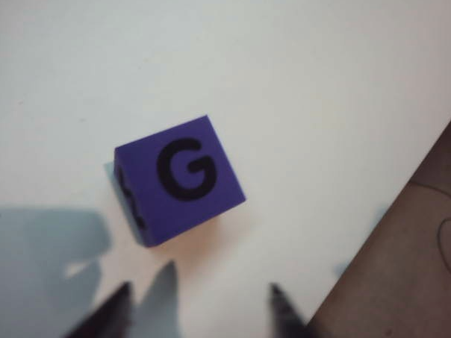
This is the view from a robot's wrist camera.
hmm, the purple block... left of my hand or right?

Left.

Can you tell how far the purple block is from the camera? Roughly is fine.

0.17 m.

